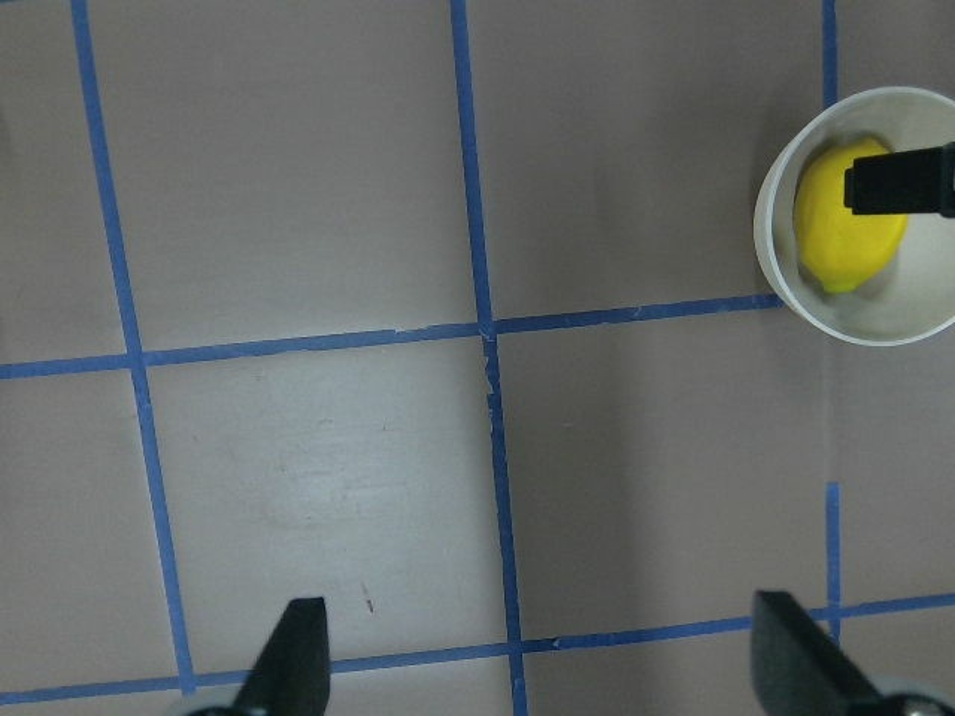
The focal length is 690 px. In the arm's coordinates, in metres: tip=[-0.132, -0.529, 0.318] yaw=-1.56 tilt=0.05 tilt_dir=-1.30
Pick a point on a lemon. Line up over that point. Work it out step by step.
Lemon: pixel (846, 246)
Where the gripper would land: (481, 397)
Error right in the picture ≈ 0.223 m
Error up in the picture ≈ 0.097 m
Picture right, in the arm's axes = (cos(yaw), sin(yaw)) = (cos(-1.56), sin(-1.56)) = (0.011, -1.000)
Picture up, in the arm's axes = (-sin(yaw), cos(yaw)) = (1.000, 0.011)
Move = error right × picture right + error up × picture up = 0.223 × (0.011, -1.000) + 0.097 × (1.000, 0.011) = (0.099, -0.222) m
New position = tip + move = (-0.132, -0.529) + (0.099, -0.222) = (-0.033, -0.751) m
Length of the move = √(0.099² + (-0.222)²) = 0.243 m
Lined up before moving (within 0.02 m)? 0.243 ≥ 0.02, so no
